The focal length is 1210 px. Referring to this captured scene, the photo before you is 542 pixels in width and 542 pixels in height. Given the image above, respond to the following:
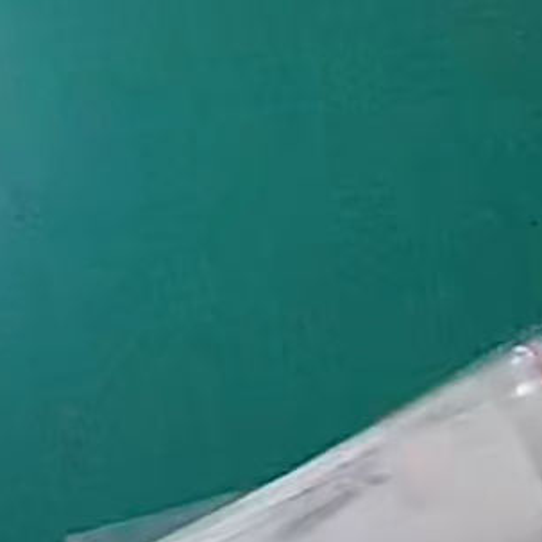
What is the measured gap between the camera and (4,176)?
1.479 ft

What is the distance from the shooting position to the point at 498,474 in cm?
39.0

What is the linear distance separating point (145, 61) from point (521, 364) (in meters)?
0.179

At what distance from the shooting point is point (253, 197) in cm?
45.5

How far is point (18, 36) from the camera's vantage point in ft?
1.496

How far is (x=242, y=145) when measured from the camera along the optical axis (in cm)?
45.8

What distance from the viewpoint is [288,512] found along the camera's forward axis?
394 mm

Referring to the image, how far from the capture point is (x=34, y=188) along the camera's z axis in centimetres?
45.2

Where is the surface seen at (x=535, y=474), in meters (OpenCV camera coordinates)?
(0.086, 0.066, 0.388)

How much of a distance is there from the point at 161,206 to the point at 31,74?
6.7cm

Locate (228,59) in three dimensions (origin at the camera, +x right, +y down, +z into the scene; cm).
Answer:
(-1.6, -7.8, 46.2)

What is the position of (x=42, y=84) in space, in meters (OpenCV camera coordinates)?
(-0.084, -0.067, 0.455)

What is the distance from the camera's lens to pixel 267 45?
1.514 ft

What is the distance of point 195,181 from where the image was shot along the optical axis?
456mm

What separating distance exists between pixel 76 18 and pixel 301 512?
20.1 centimetres
